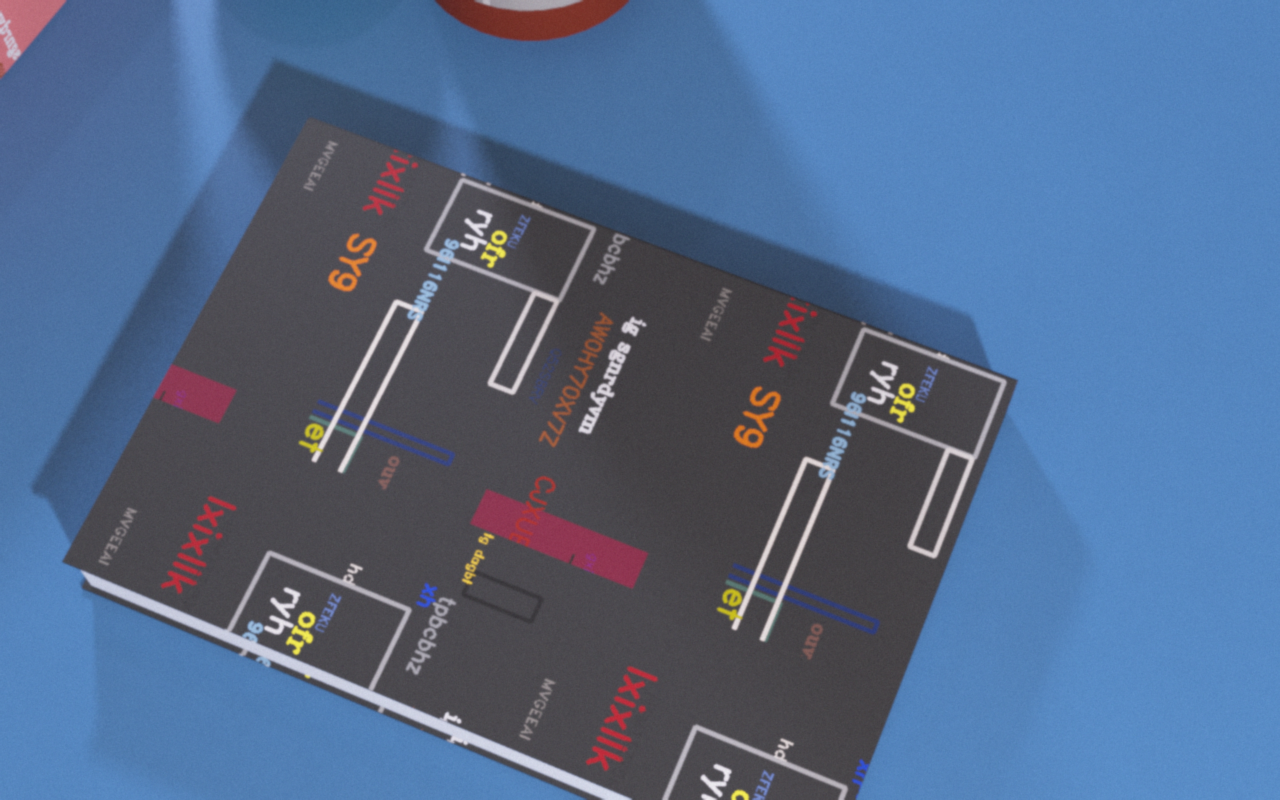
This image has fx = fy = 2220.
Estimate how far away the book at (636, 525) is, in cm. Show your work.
Real span ≈ 19.3 cm
Edges: (180, 348), (919, 635)
Span in pixels = √((919 - 180)² + (635 - 348)²) = 793 px
Distance = focal length · real span / span in pixels = 2220 · 19.3 / 793 = 54.0 cm
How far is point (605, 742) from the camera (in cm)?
50.7
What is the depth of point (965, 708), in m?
0.530
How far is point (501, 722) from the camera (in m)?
0.509
